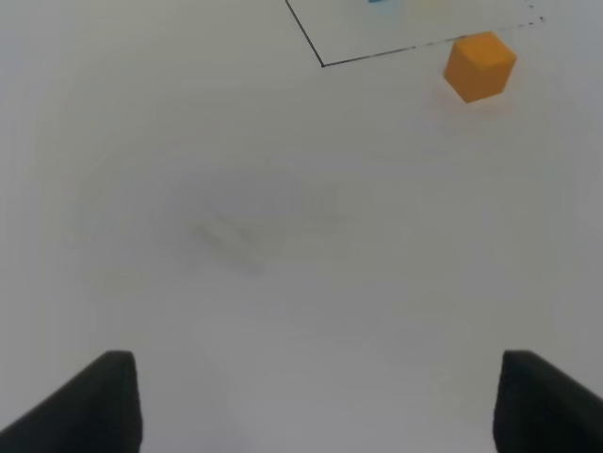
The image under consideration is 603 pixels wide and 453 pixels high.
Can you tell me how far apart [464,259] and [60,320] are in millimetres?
277

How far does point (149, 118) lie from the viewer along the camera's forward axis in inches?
18.67

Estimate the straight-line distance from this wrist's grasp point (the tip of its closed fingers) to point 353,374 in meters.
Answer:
0.244

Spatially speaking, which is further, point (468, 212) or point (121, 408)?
point (468, 212)

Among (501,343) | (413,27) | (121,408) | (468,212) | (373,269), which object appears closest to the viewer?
(121,408)

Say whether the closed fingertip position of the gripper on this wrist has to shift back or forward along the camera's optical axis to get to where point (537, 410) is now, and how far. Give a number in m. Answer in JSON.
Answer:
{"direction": "back", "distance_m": 0.019}

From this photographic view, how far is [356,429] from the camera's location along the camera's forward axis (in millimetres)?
340

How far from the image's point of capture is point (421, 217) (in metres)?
0.430

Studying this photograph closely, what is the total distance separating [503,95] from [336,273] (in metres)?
0.240

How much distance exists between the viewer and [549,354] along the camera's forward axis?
37.3 cm

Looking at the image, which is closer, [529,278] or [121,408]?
[121,408]

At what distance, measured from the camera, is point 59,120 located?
1.535ft

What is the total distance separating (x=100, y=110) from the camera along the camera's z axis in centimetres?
47.6

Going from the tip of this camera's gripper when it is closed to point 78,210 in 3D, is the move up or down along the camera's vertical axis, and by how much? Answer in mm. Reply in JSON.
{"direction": "up", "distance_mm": 44}

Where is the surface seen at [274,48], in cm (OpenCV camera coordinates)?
(-3.0, -16.8, 53.1)

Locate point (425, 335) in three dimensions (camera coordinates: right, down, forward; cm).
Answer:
(7.8, 6.9, 37.6)

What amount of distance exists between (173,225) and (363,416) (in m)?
0.188

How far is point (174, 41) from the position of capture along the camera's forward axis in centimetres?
53.0

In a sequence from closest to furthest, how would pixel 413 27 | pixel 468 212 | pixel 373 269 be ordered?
pixel 373 269, pixel 468 212, pixel 413 27

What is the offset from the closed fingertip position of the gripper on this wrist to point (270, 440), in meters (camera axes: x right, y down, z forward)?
(-0.024, 0.092, 0.210)

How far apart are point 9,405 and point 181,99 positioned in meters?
0.270

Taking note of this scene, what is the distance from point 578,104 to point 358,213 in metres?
0.236

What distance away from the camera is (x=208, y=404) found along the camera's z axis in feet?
1.129

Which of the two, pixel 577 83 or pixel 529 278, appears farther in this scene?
pixel 577 83

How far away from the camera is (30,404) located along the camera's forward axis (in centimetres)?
33.8

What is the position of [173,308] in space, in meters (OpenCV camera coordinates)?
(-0.088, 0.052, 0.379)

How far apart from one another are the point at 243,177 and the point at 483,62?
0.724 ft
